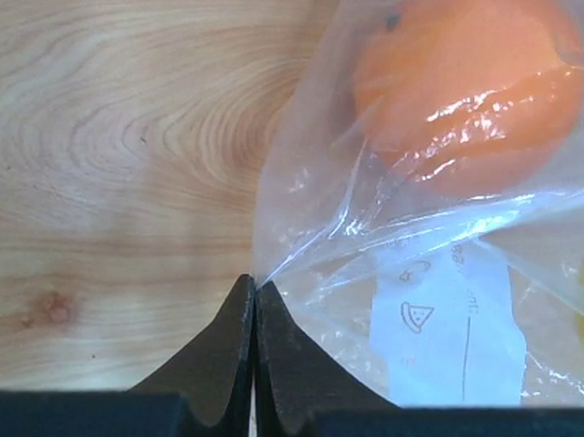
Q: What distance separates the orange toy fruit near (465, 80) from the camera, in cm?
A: 19.6 cm
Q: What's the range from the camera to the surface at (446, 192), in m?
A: 0.190 m
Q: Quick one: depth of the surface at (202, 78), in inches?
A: 7.1 in
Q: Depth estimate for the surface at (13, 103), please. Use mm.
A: 145 mm
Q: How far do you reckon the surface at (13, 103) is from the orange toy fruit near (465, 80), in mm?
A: 144 mm
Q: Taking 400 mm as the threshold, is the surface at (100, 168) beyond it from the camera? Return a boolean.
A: false
